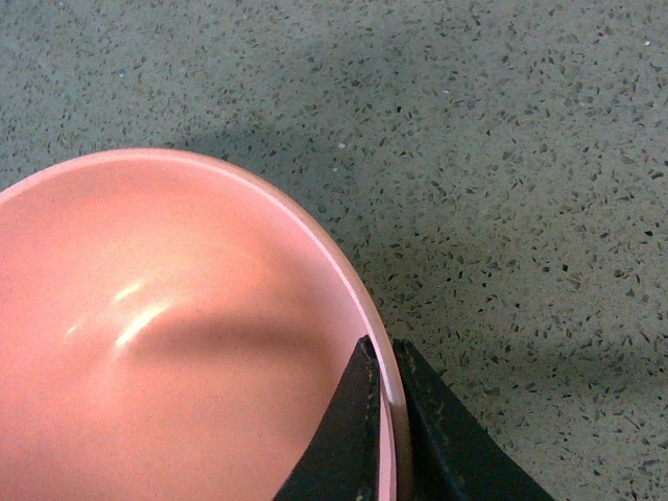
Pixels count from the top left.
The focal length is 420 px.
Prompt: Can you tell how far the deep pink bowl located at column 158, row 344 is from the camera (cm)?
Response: 13.9 centimetres.

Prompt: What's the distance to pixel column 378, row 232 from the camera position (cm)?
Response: 14.5 centimetres.

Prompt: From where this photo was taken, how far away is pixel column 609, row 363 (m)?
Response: 0.121 metres.

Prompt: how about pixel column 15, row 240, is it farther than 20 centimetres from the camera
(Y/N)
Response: N.

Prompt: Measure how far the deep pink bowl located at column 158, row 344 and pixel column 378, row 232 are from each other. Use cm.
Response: 8.4 centimetres.

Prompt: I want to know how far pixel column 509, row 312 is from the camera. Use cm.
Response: 13.0 centimetres.

